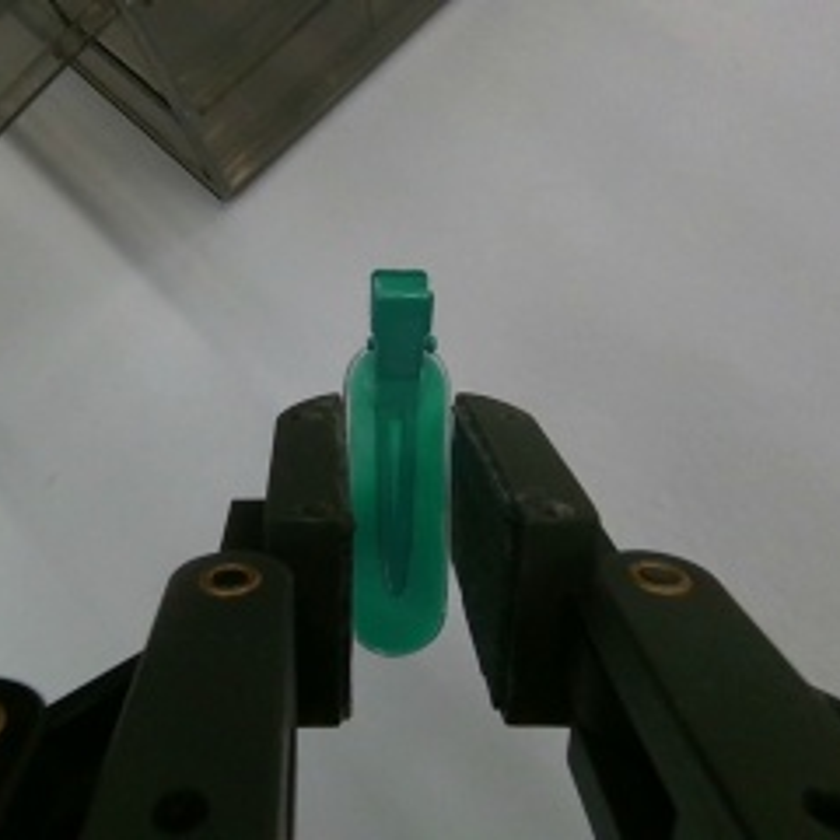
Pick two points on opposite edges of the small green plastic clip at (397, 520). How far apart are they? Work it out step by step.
Physical span ≈ 4.8 cm
Endpoints: (397, 271), (397, 656)
Span in pixels = 656 - 271 = 385 px
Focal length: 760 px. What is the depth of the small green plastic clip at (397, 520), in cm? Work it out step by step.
Depth = focal length · physical span / span in pixels = 760 · 4.8 / 385 = 9.5 cm
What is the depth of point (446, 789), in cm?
16.5
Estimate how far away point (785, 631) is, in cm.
16.2
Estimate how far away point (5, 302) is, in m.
0.22
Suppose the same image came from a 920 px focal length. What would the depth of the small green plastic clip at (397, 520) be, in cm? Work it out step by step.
Depth = focal length · physical span / span in pixels = 920 · 4.8 / 385 = 11.5 cm
